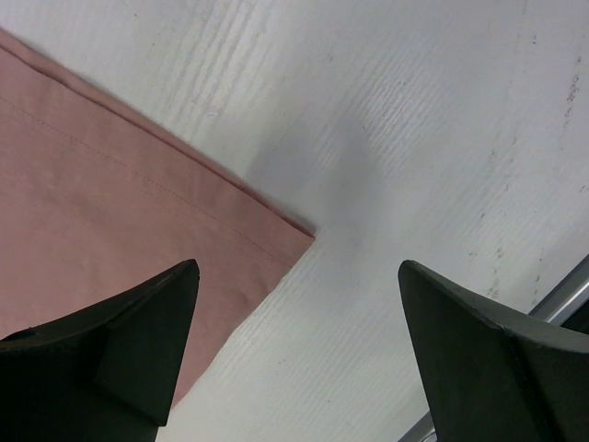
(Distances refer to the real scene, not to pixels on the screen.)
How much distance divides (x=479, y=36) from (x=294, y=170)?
0.099m

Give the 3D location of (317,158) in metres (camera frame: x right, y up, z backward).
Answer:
(0.007, 0.032, -0.171)

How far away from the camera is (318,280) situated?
0.642ft

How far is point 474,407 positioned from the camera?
0.087 metres

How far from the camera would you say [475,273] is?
198mm

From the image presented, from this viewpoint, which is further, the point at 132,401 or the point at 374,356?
the point at 374,356

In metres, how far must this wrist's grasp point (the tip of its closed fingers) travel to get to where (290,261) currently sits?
0.040

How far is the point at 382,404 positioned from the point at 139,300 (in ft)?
0.627

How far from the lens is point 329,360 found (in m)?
0.217

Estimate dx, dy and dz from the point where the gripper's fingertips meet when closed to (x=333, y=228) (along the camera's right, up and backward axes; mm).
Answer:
(17, 17, -35)

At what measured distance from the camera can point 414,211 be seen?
183 millimetres

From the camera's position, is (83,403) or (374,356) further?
(374,356)

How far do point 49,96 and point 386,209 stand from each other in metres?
0.159

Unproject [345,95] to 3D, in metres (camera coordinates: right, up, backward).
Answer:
(0.019, 0.058, -0.161)

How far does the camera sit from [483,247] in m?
0.192

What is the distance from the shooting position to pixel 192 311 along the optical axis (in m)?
0.143

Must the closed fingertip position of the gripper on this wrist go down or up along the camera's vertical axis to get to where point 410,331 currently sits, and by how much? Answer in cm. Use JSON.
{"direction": "down", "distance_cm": 2.2}

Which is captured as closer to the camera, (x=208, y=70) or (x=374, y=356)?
(x=208, y=70)

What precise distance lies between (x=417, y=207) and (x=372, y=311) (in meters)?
0.065

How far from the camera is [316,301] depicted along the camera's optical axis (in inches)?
7.91

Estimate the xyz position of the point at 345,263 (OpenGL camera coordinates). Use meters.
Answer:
(0.023, -0.020, -0.192)

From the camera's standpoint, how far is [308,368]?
0.719 ft

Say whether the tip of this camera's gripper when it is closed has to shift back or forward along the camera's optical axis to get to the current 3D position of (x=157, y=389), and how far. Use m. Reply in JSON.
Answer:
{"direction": "back", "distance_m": 0.042}

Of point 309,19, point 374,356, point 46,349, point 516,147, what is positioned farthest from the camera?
point 374,356

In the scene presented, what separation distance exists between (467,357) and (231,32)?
0.479 feet

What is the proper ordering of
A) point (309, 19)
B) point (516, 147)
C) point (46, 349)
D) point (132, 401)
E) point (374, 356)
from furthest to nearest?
point (374, 356)
point (516, 147)
point (309, 19)
point (132, 401)
point (46, 349)

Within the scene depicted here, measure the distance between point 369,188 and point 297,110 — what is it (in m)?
0.050
